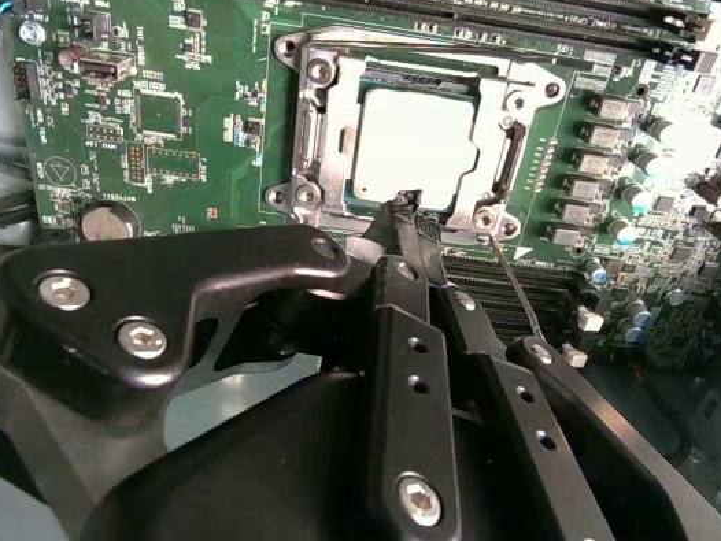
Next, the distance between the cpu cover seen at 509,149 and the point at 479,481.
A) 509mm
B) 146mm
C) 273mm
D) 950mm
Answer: B)
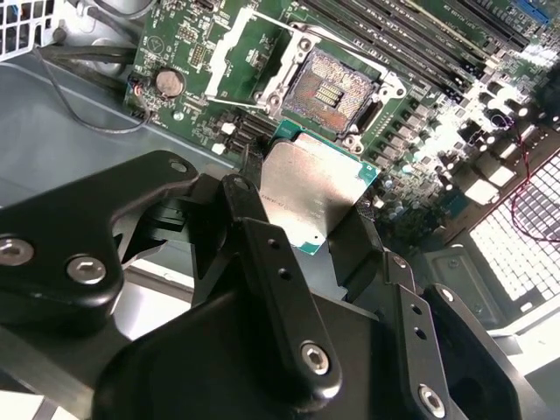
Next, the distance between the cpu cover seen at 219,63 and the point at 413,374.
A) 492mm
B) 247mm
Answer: B)
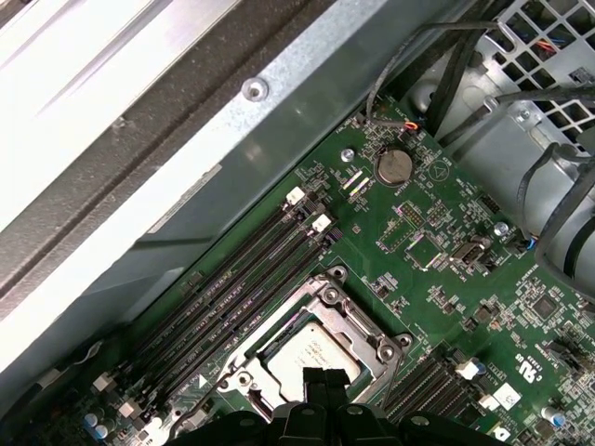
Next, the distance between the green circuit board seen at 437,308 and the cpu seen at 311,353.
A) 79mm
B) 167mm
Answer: A)
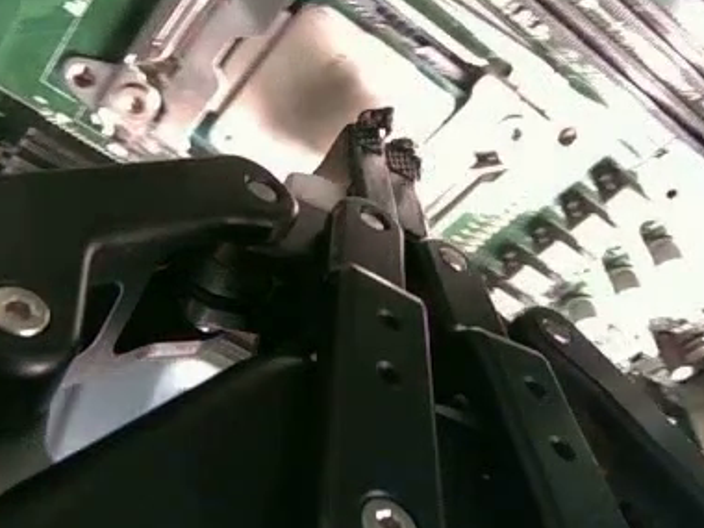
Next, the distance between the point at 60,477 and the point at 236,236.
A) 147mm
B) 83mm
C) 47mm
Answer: C)
